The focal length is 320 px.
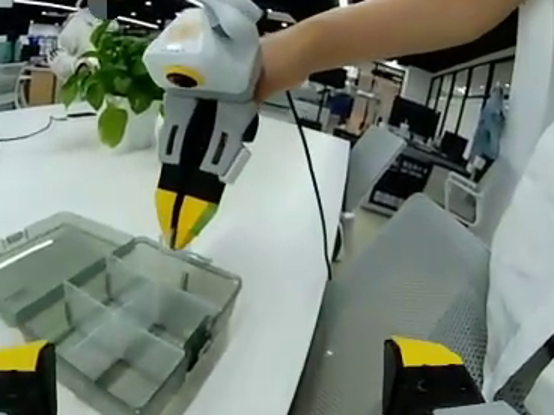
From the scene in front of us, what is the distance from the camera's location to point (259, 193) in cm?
64.2

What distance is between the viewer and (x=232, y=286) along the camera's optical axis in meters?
0.28

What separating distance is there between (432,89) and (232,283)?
678.9 cm

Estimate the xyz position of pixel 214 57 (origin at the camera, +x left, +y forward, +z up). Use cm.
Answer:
(3.7, 18.7, 9.7)

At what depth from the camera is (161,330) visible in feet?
0.82

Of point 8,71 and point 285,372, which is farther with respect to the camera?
point 8,71

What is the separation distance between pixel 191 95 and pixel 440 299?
0.848 feet

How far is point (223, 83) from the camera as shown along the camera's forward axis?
0.684 ft

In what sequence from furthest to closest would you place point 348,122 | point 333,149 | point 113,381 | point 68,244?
point 348,122
point 333,149
point 68,244
point 113,381

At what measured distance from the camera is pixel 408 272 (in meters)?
0.28

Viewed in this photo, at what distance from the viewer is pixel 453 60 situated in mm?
5110

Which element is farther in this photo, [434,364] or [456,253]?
[456,253]

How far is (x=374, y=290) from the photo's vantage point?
0.31 meters

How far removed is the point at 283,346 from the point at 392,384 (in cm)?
20.9

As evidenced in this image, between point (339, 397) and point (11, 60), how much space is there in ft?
13.39

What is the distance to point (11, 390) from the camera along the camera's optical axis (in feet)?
0.17

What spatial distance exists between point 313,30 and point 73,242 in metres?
0.32

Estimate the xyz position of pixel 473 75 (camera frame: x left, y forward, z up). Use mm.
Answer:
(-3705, 4619, 2309)

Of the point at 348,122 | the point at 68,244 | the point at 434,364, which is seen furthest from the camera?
the point at 348,122

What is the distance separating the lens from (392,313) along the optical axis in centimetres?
25.9

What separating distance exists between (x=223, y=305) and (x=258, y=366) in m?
0.07

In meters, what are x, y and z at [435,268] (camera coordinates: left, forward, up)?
(-0.143, 0.253, -0.052)

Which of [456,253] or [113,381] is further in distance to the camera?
[456,253]
